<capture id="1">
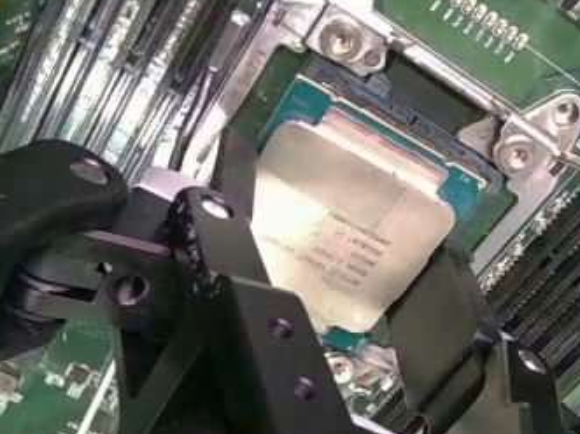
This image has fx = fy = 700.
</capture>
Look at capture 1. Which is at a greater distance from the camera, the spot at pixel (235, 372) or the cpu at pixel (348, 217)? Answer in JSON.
{"answer": "cpu at pixel (348, 217)"}
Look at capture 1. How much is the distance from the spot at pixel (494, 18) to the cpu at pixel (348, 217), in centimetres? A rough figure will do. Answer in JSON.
{"answer_cm": 5}
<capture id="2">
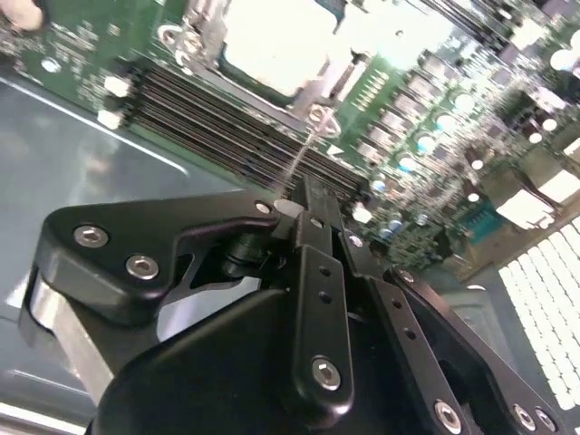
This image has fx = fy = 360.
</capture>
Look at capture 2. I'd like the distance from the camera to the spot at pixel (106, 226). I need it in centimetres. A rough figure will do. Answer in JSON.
{"answer_cm": 7}
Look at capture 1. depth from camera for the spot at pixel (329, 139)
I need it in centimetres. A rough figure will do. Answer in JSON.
{"answer_cm": 14}
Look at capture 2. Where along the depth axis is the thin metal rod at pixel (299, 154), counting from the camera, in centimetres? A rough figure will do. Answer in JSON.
{"answer_cm": 21}
